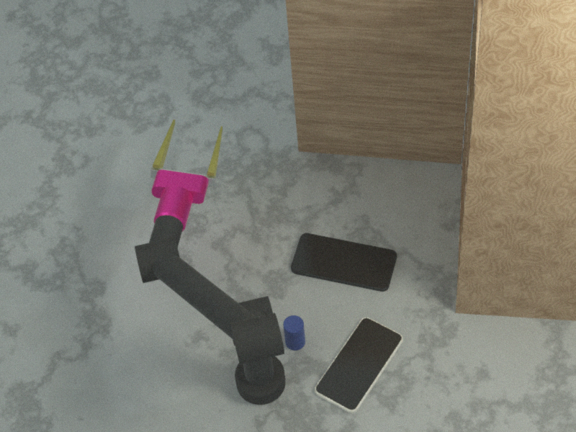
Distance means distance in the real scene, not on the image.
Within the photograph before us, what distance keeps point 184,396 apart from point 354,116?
51.9 centimetres

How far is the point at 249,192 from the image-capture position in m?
2.212

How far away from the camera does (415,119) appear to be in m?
2.137

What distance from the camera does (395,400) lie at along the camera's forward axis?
1.986m

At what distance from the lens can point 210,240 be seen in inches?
85.21

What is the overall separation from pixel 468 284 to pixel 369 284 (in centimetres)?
17.1

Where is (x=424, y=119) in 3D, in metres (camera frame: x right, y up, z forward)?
(0.215, 0.153, 2.132)

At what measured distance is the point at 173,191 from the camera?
2.035 metres

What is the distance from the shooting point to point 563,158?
1717mm

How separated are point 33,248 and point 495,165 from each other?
0.810 m

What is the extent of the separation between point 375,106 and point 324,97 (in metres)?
0.081

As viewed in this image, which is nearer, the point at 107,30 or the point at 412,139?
the point at 412,139

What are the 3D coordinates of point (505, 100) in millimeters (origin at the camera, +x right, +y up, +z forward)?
(262, 140, 1634)

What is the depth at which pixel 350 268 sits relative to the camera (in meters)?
2.109

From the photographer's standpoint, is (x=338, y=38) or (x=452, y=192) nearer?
(x=338, y=38)

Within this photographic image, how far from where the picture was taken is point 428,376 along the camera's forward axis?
2005 mm

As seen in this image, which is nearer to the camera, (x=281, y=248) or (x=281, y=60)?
(x=281, y=248)
